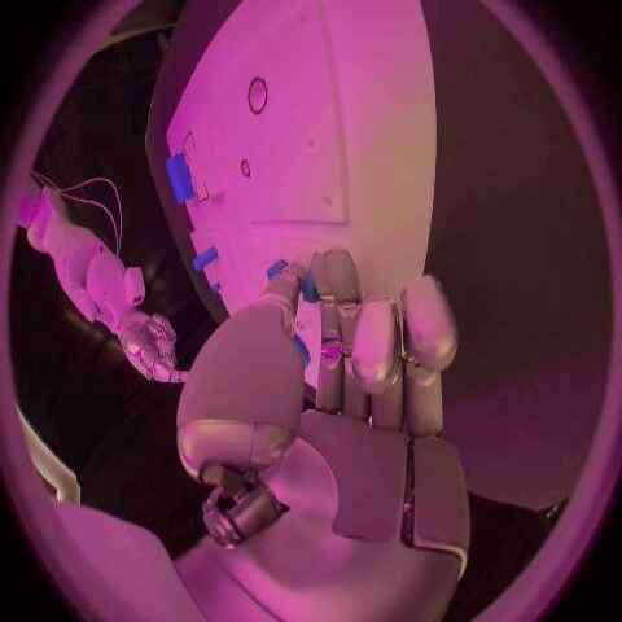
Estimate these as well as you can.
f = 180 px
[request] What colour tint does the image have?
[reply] A strong pink-purple tint.
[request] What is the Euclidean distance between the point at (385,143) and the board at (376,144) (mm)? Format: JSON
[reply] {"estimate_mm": 5}
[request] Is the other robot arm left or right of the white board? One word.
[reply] Left
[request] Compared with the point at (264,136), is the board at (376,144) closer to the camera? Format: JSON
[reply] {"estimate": true}
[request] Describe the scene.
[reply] A robotic hand with rounded fingers reaches toward a pale board that has several small blue pieces on it. Another robot arm and hand is visible on the left against a dark background. The view is round with dark corners.
